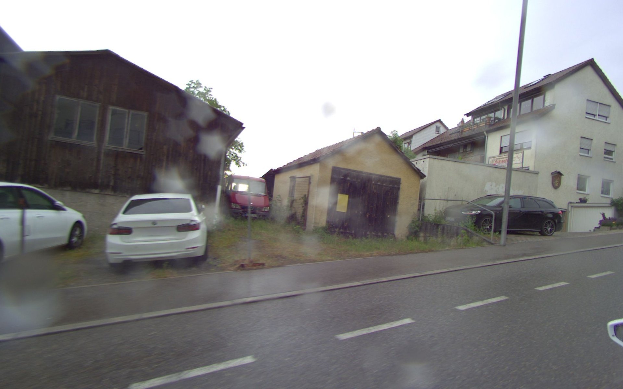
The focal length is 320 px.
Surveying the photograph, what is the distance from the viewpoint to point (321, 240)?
10.4m

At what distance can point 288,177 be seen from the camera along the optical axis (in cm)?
1458

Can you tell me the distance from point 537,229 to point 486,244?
179 inches

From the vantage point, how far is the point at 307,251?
811 cm

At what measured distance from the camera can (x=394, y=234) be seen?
12791 millimetres

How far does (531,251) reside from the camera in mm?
8537

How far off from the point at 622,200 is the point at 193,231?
83.5 feet

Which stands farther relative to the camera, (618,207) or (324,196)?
(618,207)

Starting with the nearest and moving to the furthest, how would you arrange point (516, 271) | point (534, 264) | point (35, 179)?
point (516, 271)
point (534, 264)
point (35, 179)

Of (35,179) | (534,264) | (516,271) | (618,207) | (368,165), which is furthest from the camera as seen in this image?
(618,207)

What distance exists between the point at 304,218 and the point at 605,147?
25.8 meters

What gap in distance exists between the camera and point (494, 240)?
10218mm

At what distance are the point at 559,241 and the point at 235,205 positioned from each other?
39.1 ft

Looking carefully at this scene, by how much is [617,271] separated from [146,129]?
41.0 ft

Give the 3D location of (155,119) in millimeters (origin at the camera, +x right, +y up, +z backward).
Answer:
(-4983, 2327, -10025)

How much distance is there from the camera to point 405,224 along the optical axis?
12951 millimetres

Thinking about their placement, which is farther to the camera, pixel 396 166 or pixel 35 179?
pixel 396 166

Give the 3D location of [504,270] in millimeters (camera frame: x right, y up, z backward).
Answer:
(3900, -1443, -6535)

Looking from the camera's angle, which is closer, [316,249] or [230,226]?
[316,249]

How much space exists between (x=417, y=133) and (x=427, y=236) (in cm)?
2743

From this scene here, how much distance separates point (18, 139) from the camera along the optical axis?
28.8 ft

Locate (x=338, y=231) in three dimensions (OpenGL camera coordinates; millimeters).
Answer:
(911, -1228, -11816)

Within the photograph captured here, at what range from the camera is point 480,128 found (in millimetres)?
26479
